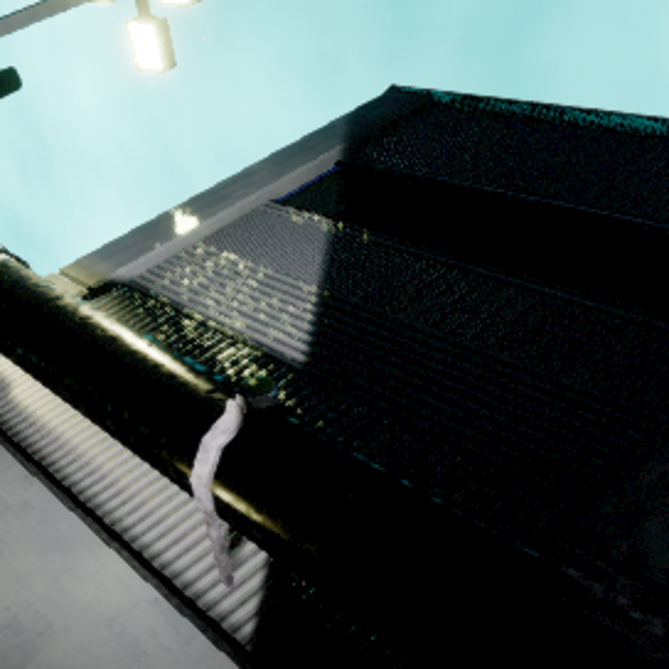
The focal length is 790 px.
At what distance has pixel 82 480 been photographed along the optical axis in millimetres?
7888

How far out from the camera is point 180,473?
6211 millimetres

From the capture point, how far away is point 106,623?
20.8 feet

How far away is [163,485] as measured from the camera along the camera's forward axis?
25.4 feet

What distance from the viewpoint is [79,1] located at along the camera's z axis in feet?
33.6

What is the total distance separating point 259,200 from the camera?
12.9 meters

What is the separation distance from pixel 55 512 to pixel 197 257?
523 cm

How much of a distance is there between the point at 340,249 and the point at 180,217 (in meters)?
2.75

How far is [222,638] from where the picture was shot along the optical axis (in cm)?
588

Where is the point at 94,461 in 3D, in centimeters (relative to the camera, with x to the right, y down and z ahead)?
(-261, 136, 814)

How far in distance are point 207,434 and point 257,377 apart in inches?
114

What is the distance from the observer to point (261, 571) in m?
6.75

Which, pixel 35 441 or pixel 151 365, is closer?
pixel 151 365

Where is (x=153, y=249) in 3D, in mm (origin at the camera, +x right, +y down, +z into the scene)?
(-2744, -1256, 11683)

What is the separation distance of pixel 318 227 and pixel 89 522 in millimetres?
6262

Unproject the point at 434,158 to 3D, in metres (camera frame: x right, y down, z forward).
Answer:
(1.37, -2.67, 13.53)

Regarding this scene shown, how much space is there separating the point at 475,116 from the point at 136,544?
33.5 ft

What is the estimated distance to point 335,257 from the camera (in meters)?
11.3

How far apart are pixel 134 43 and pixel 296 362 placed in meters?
5.48
